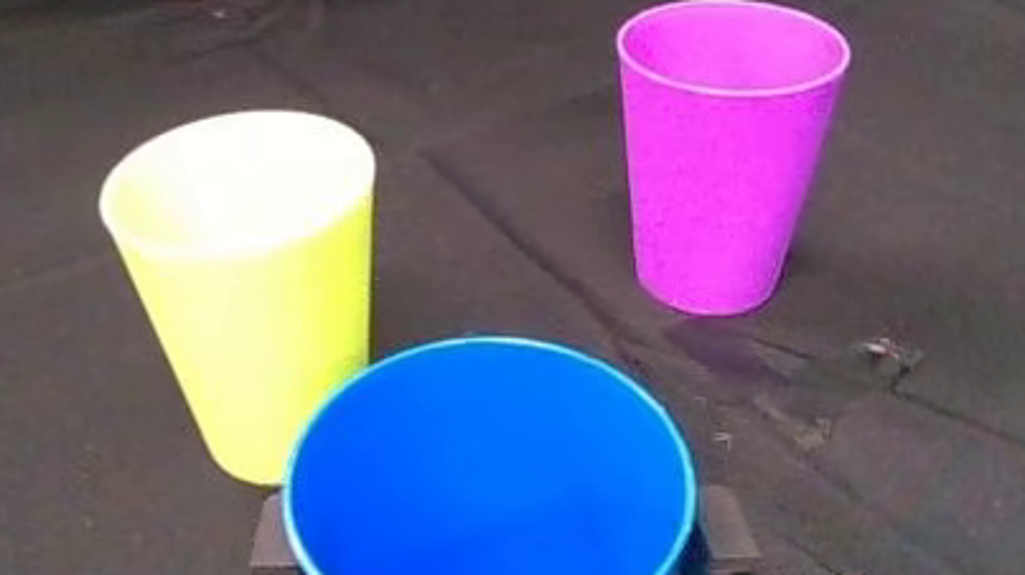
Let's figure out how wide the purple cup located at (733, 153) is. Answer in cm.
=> 5.3 cm
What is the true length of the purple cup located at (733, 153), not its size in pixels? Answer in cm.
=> 9.5 cm
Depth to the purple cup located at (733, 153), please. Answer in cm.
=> 26.6 cm
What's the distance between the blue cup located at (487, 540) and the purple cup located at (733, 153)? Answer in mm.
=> 130 mm
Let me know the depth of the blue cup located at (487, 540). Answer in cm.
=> 18.9 cm
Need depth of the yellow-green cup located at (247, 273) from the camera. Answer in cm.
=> 21.1 cm
